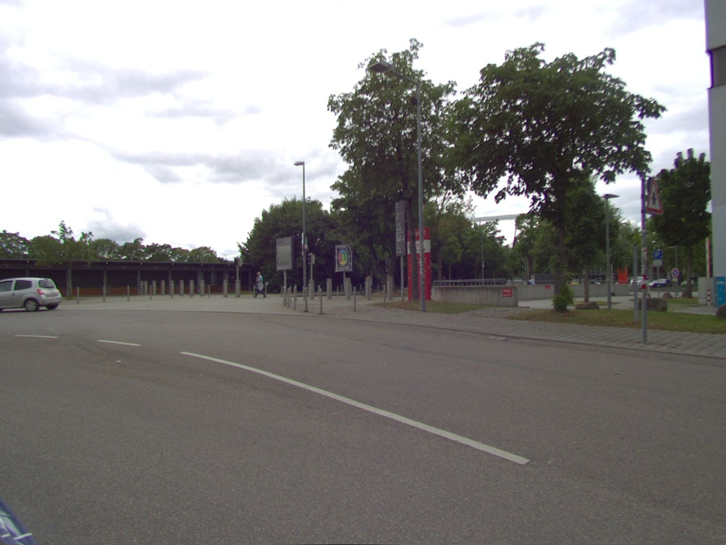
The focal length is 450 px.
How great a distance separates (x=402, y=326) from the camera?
12.2m

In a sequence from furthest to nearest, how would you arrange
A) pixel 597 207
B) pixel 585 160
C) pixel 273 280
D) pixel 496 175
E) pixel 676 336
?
1. pixel 273 280
2. pixel 597 207
3. pixel 496 175
4. pixel 585 160
5. pixel 676 336

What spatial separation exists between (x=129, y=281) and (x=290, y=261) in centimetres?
1811

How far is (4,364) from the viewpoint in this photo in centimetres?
738

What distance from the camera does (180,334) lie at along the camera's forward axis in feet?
35.0

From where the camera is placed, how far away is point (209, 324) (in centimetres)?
1268

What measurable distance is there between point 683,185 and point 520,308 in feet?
75.1

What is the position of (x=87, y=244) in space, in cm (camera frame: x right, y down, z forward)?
(-2056, -206, 3297)

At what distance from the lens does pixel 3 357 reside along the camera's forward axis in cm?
813

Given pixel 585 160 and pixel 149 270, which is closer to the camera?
pixel 585 160

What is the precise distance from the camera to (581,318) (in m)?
12.3

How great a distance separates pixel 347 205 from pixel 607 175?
21464 millimetres

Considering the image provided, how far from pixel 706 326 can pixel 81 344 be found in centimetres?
1355

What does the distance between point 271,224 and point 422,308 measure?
3625 centimetres

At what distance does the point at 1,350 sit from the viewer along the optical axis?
8894mm

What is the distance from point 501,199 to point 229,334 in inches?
357

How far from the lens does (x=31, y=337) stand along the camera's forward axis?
1050 centimetres

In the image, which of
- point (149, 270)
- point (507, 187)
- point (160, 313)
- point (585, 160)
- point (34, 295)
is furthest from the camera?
point (149, 270)

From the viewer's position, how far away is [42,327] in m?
12.8

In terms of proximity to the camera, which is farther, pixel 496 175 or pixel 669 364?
pixel 496 175

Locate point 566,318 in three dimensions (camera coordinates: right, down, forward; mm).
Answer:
(5418, 1199, 12358)

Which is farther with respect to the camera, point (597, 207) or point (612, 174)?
point (597, 207)

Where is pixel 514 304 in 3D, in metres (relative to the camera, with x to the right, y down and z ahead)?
(6.01, 1.26, 18.29)
